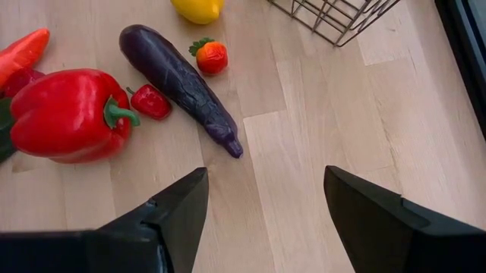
Within 2 in, is the end effector aimed at the purple eggplant at pixel (178, 80)?
A: Yes
B: No
B
need to line the fingers up with the red pepper at pixel (64, 114), which way, left or right?
A: right
B: left
B
What's the range from the camera to the red pepper at pixel (64, 114)?
A: 10.5 in
B: 7.4 in
B
Please find the distance between the small strawberry at pixel (211, 55) and the gripper's fingertips.
A: 13.1 in
B: 6.6 in
B
What's the remaining forward stroke to the purple eggplant at pixel (178, 80)?
A: 9.3 in
B: 5.4 in
B
